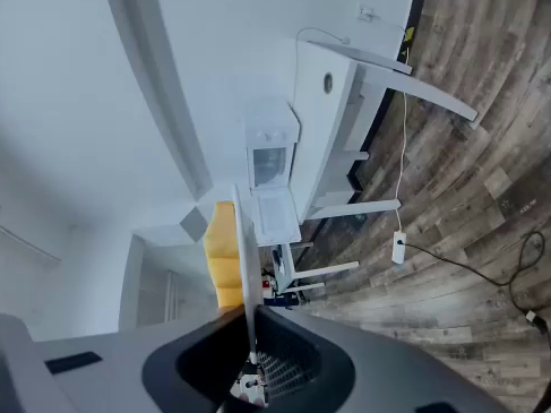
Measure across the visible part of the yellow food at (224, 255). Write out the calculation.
Real size ≈ 2.1 cm
Opposite edges: (206, 257), (239, 254)
Size in pixels = √((239 - 206)² + (257 - 254)²) = 33 px
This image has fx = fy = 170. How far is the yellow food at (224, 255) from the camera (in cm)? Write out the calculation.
Depth = focal length · real size / size in pixels = 170 · 2.1 / 33 = 10.8 cm
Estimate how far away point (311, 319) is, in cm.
8.1
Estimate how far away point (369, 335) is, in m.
0.061
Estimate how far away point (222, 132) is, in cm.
103.7
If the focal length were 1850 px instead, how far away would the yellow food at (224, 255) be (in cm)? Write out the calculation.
Depth = focal length · real size / size in pixels = 1850 · 2.1 / 33 = 117.7 cm
